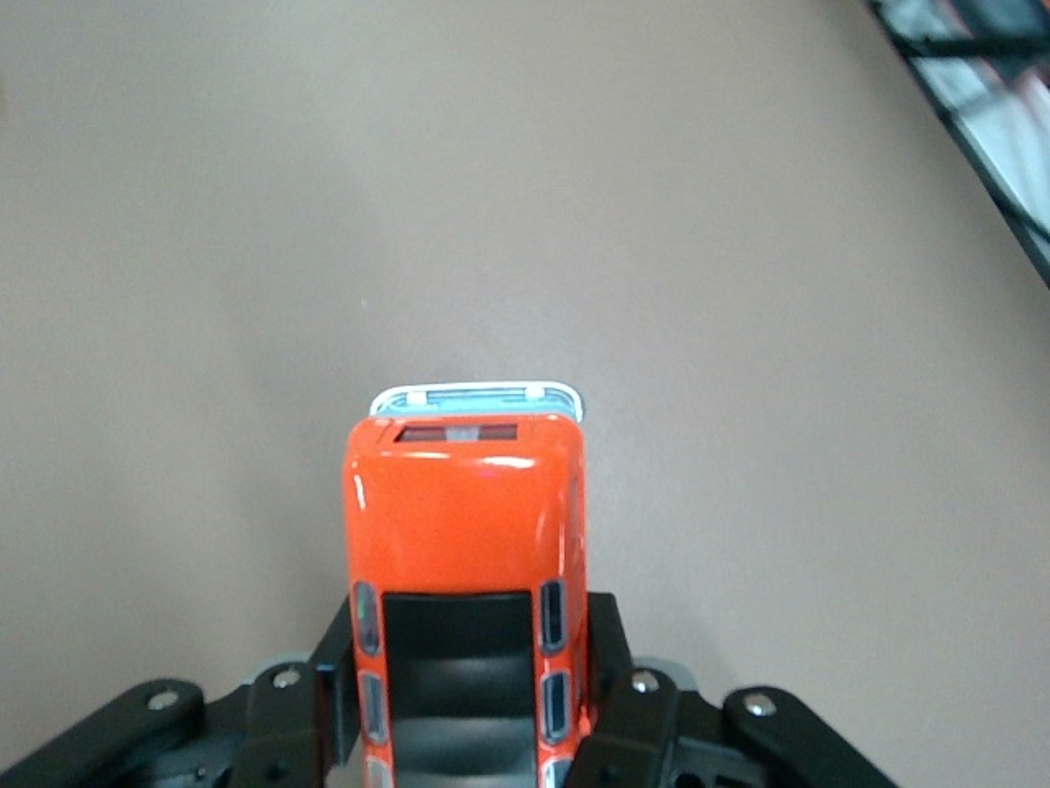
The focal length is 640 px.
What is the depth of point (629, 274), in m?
0.32
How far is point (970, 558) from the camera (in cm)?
30.4
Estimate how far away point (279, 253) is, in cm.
31.9
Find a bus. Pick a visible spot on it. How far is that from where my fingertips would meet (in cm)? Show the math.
Where the fingertips would meet: pixel (487, 627), depth: about 16.4 cm
Bus: pixel (465, 496), depth: about 11.3 cm
Forward = object depth - fingertip depth = 11.3 - 16.4 = -5.1 cm
Right of the fingertips: about 0.0 cm
Down from the fingertips: about -4.2 cm
Total distance = sqrt(forward^2 + right^2 + down^2) = sqrt((-5.1)^2 + 0.0^2 + (-4.2)^2) = 6.6 cm
